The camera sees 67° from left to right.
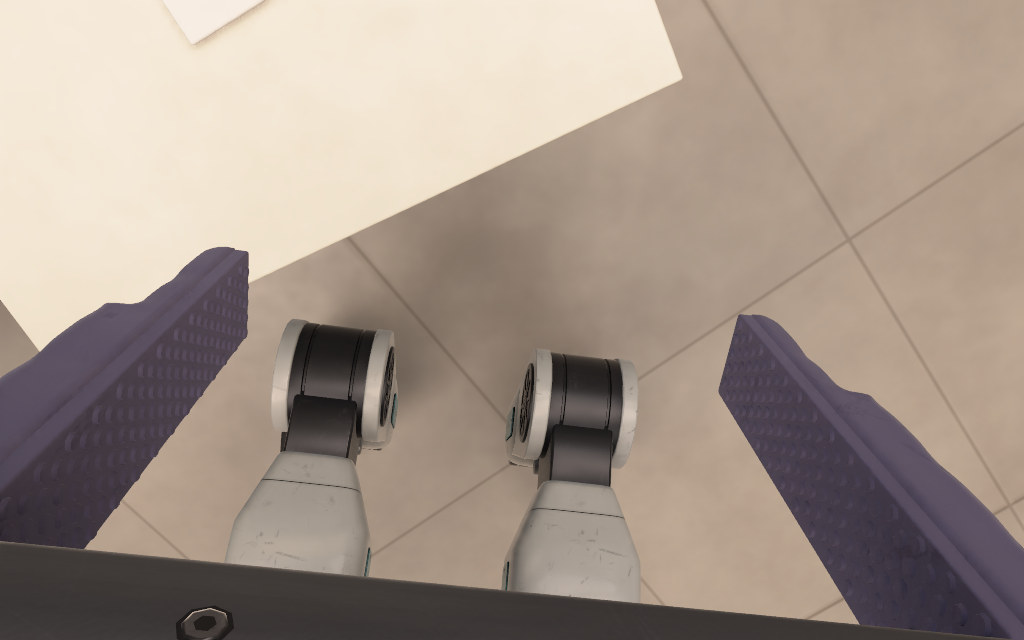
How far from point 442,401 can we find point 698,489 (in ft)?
1.53

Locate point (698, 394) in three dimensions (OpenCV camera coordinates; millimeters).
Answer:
(303, 121, 1263)

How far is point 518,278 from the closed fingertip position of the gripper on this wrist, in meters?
0.98

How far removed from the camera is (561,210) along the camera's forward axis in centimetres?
114.7

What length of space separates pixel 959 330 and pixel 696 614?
53.05 inches

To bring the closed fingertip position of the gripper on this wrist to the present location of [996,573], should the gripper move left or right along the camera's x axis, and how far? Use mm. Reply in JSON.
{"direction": "right", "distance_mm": 74}

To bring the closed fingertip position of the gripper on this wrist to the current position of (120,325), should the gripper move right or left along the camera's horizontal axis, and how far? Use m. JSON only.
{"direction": "left", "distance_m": 0.068}

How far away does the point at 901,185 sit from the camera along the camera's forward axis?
3.763ft

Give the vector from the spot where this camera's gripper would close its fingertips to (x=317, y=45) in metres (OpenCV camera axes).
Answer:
(-0.080, -0.121, 0.132)

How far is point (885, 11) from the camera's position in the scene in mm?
1059

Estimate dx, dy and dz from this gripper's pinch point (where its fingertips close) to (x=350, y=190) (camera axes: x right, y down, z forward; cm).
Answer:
(-7.1, -6.2, 15.5)

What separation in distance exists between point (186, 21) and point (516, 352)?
3.035 feet

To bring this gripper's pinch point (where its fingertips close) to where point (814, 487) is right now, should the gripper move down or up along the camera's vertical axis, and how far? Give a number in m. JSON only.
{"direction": "down", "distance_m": 0.032}

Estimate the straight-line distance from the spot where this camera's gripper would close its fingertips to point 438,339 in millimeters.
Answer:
1015

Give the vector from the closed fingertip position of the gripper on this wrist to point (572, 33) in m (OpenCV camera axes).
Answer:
(0.031, -0.127, 0.133)

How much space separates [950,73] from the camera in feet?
3.58

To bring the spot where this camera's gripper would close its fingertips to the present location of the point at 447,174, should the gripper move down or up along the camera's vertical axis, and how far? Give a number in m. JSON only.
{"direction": "up", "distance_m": 0.069}

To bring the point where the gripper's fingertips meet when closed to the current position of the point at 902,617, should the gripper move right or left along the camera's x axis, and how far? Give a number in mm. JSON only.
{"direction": "right", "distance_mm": 66}

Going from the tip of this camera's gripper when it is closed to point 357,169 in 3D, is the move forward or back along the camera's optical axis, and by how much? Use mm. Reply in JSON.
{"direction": "forward", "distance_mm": 152}

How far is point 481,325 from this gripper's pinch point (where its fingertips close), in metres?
1.00
